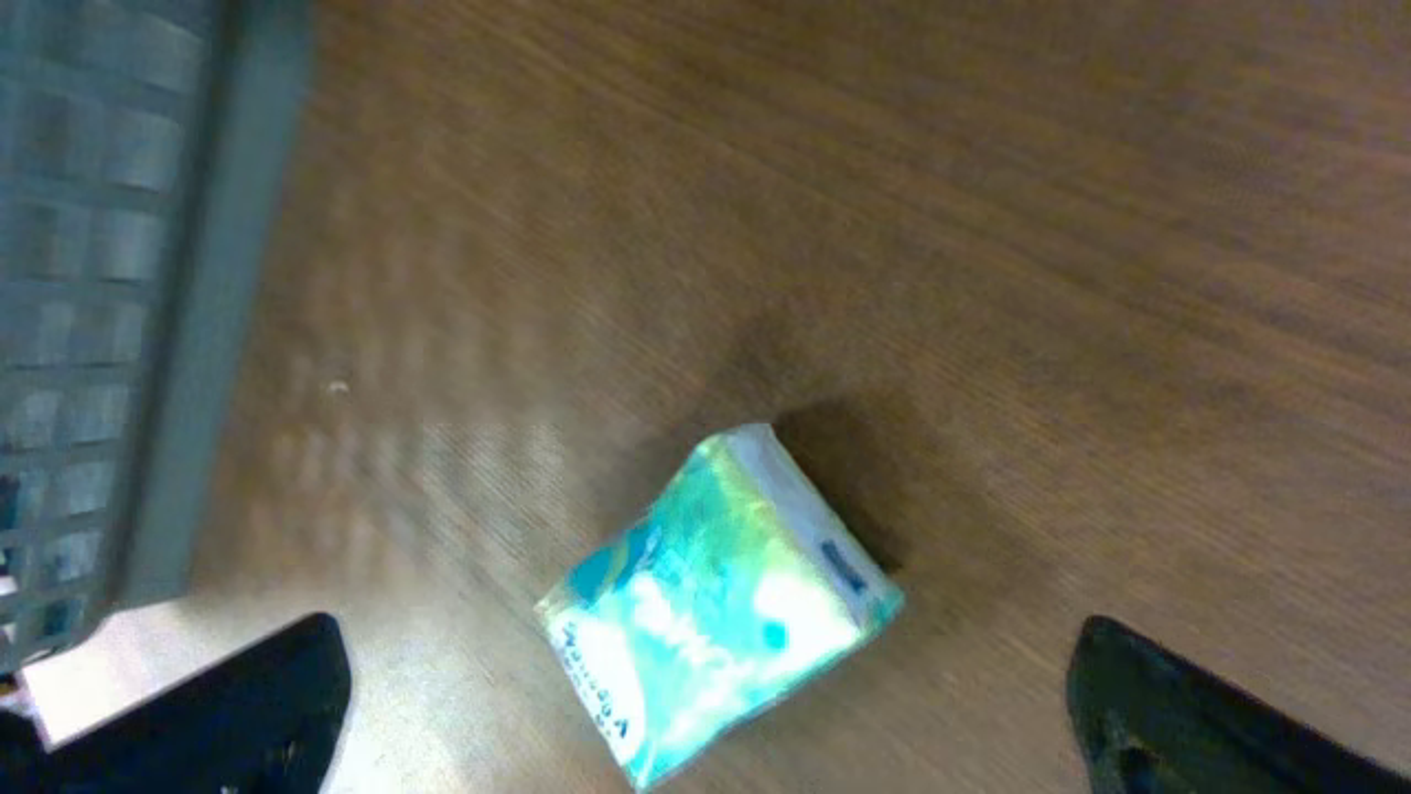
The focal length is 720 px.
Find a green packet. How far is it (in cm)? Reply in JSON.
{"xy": [737, 594], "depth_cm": 14.1}
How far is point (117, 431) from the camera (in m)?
0.30
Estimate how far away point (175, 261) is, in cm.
28.1
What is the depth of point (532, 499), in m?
0.22
